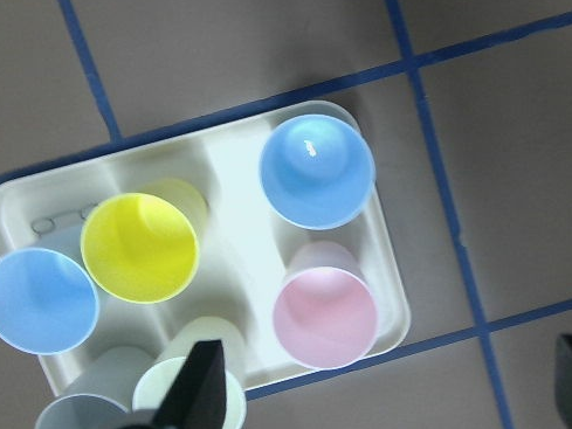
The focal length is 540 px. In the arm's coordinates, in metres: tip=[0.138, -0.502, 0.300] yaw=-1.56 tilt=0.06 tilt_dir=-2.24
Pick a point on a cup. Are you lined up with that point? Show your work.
Cup: pixel (324, 304)
Where the gripper would land: (348, 188)
Offset right in the image ≈ -0.020 m
Offset up in the image ≈ -0.092 m
Image right, in the arm's axes = (cos(yaw), sin(yaw)) = (cos(-1.56), sin(-1.56)) = (0.011, -1.000)
Image up, in the arm's axes = (-sin(yaw), cos(yaw)) = (1.000, 0.011)
Move = offset right × image right + offset up × image up = -0.020 × (0.011, -1.000) + (-0.092) × (1.000, 0.011) = (-0.092, 0.019) m
Goal = tip + move = (0.138, -0.502) + (-0.092, 0.019) = (0.046, -0.483) m
Length of the move = √((-0.092)² + 0.019²) = 0.094 m
Lined up (within 0.02 m)? 0.094 ≥ 0.02, so no
